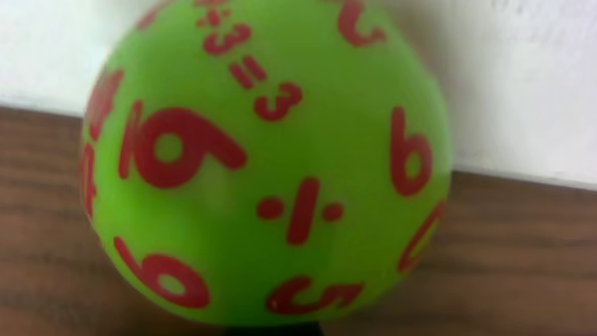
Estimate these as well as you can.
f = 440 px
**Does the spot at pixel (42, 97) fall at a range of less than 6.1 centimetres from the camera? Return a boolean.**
False

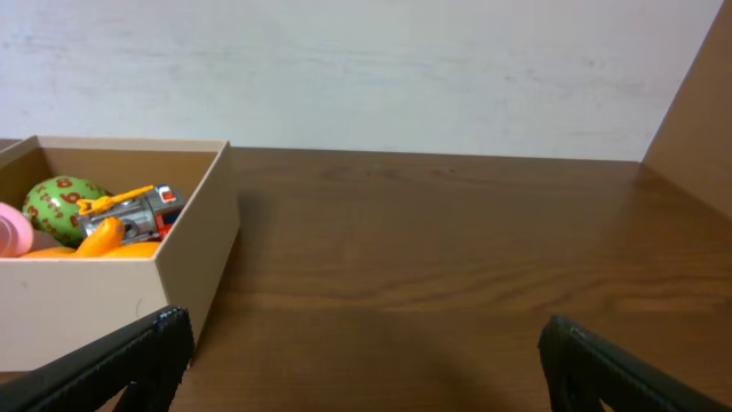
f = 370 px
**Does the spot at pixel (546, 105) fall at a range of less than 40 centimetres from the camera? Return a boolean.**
False

